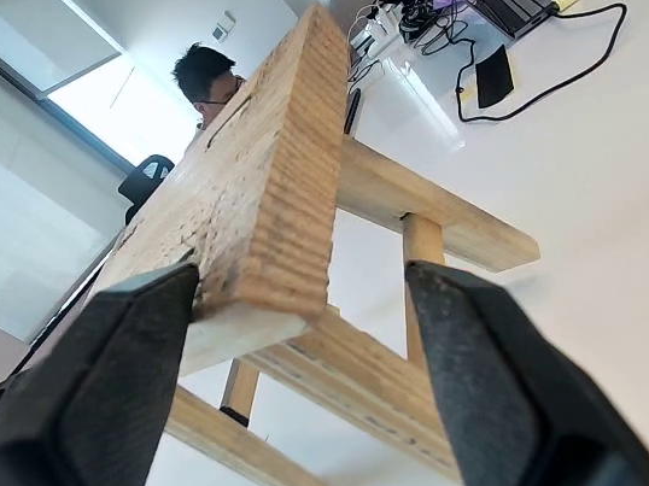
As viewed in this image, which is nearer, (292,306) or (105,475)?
(105,475)

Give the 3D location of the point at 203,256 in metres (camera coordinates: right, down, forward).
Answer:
(-0.035, 0.004, 0.105)

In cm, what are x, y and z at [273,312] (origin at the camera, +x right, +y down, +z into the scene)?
(-1.2, 1.6, 8.2)

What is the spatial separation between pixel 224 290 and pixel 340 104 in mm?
93

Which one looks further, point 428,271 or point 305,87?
point 305,87

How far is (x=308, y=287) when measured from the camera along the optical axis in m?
0.088

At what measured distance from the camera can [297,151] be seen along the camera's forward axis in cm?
11.0

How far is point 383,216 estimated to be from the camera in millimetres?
184

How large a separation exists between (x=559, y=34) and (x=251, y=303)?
25.29 inches

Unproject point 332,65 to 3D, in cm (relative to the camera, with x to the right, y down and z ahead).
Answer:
(0.3, -7.4, 15.4)

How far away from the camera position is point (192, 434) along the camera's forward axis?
0.226 meters

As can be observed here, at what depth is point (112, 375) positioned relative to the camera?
62 mm

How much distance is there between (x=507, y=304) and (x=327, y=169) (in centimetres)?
6.6

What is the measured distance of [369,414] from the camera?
0.425 ft

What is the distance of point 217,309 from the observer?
84 millimetres

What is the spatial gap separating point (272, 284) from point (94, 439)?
0.139 feet

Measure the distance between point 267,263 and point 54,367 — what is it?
0.044 metres

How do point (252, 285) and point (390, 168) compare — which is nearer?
point (252, 285)

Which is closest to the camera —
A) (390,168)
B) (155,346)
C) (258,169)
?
(155,346)

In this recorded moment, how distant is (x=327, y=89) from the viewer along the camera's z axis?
0.142 metres

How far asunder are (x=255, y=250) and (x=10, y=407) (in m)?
0.050

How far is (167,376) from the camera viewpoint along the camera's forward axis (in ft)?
0.258

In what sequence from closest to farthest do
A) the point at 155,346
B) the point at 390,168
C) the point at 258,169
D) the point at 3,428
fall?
the point at 3,428 → the point at 155,346 → the point at 258,169 → the point at 390,168
